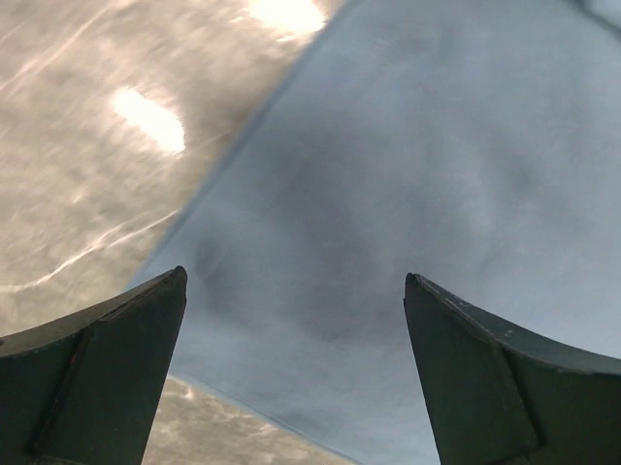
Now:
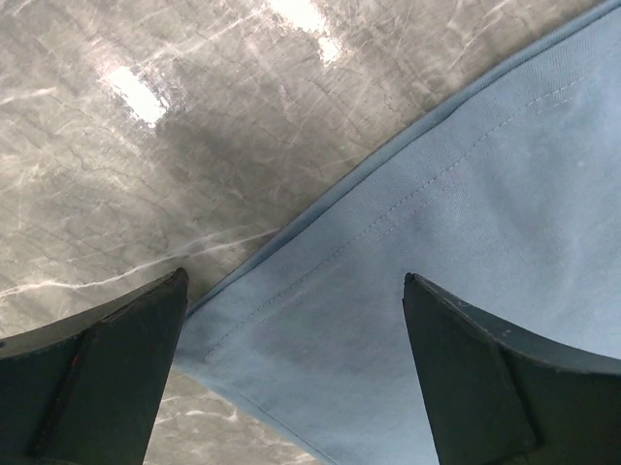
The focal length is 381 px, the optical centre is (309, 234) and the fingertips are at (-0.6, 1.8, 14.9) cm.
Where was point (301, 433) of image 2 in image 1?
[260, 406]
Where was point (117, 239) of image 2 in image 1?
[41, 240]
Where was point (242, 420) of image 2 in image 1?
[198, 397]
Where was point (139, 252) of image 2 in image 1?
[61, 249]
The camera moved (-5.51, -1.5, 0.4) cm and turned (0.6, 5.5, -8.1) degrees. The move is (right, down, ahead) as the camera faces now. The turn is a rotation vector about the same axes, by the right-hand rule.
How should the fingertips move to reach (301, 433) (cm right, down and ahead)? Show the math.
Match in image 1: (260, 406)
Lens distortion: small
With the camera's turn undone = (260, 406) rotated by (-0.6, -5.5, 8.1) degrees = (197, 403)
Parallax in x = 197 - 301 = -104 px
Pixels from centre = 197 - 309 = -112 px
Depth = (focal length * move right - pixels from centre * move ahead) / parallax = (381 * (-5.51) - (-112) * 0.4) / (-104) = (-2099.31 - (-44.8)) / (-104) = -2054.51 / (-104) = 19.8 cm
Right of the camera = (x - centre x) * depth / focal length = (301 - 309) * 19.8 / 381 = -0.4 cm
Down from the camera = (y - centre y) * depth / focal length = (433 - 234) * 19.8 / 381 = 10.3 cm
Offset = (right, down, depth) - fingertips = (-0.4, 10.3, 19.8) - (-0.6, 1.8, 14.9) = (0.2, 8.5, 4.9) cm
Is that point where the fingertips would close? no
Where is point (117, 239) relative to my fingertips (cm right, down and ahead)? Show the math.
Match in image 1: (41, 240)
Lens distortion: small
With the camera's turn undone = (41, 240) rotated by (-0.6, -5.5, 8.1) degrees = (-16, 201)
Parallax in x = -16 - 117 = -133 px
Pixels from centre = -16 - 309 = -325 px
Depth = (focal length * move right - pixels from centre * move ahead) / parallax = (381 * (-5.51) - (-325) * 0.4) / (-133) = (-2099.31 - (-130)) / (-133) = -1969.31 / (-133) = 14.8 cm
Right of the camera = (x - centre x) * depth / focal length = (117 - 309) * 14.8 / 381 = -7.5 cm
Down from the camera = (y - centre y) * depth / focal length = (239 - 234) * 14.8 / 381 = 0.2 cm
Offset = (right, down, depth) - fingertips = (-7.5, 0.2, 14.8) - (-0.6, 1.8, 14.9) = (-6.9, -1.6, -0.1) cm
Is that point where the fingertips would close? no
